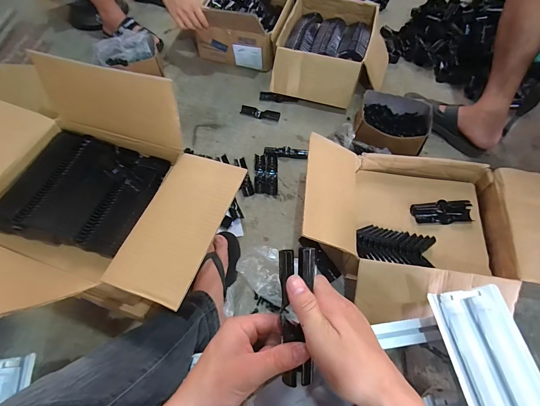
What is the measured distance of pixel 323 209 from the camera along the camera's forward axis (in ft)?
2.051

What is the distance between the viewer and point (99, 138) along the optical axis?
0.662 meters

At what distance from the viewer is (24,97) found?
80.6cm

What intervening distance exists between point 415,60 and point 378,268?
0.905m

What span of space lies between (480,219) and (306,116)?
58.2 centimetres

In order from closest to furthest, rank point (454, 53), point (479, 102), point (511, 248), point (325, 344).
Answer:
point (325, 344) < point (511, 248) < point (479, 102) < point (454, 53)

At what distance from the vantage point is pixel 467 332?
0.486 m

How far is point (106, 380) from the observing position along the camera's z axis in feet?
1.226

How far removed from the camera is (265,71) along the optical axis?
110.1cm

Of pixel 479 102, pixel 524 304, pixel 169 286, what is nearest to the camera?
pixel 169 286

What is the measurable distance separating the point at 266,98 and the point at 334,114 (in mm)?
238

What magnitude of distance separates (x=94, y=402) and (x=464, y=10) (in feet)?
4.783

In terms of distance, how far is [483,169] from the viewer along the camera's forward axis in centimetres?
74.4

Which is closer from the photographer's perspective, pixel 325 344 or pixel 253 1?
pixel 325 344

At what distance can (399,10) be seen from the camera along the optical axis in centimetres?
130.7

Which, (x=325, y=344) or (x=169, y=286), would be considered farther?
(x=169, y=286)

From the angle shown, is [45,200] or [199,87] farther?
[199,87]

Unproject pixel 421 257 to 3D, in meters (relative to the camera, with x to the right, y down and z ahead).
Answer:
(0.322, 0.117, 0.642)

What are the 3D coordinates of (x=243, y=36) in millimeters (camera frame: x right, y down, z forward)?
(-89, -554, 1002)

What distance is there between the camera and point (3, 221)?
55.5cm

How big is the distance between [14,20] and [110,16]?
442 millimetres

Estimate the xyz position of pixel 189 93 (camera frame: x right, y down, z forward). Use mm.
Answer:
(-280, -383, 1054)

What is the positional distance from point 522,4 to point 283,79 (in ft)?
2.077
